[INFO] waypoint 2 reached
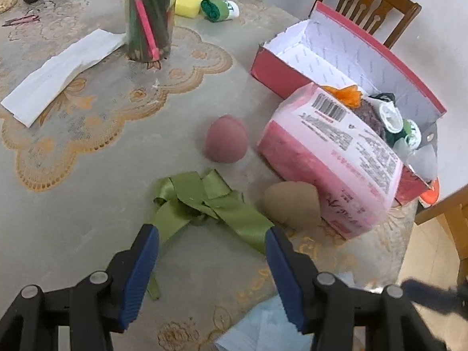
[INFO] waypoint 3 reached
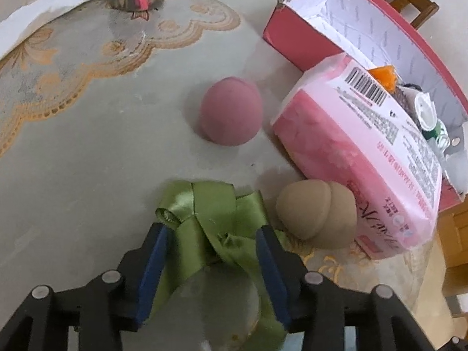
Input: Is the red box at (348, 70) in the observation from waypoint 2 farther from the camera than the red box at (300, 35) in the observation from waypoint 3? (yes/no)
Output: Yes.
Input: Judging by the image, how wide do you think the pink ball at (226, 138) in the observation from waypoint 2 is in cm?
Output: 4 centimetres.
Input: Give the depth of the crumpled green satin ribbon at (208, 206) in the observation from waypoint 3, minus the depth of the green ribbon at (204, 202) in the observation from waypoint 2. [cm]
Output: -8 centimetres.
